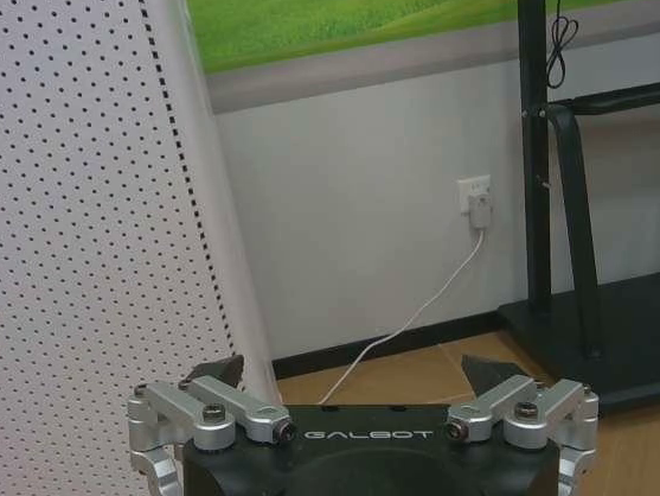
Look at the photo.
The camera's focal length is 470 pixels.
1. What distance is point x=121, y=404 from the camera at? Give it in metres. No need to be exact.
0.60 m
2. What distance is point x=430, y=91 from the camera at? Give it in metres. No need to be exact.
1.07 m
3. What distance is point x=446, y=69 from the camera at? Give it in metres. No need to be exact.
1.06 m
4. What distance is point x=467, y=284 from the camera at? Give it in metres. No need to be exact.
1.22 m
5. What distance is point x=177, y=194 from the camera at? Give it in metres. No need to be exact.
0.54 m
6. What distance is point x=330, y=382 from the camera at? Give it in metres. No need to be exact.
1.17 m
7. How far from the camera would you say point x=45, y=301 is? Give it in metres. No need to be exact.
0.55 m
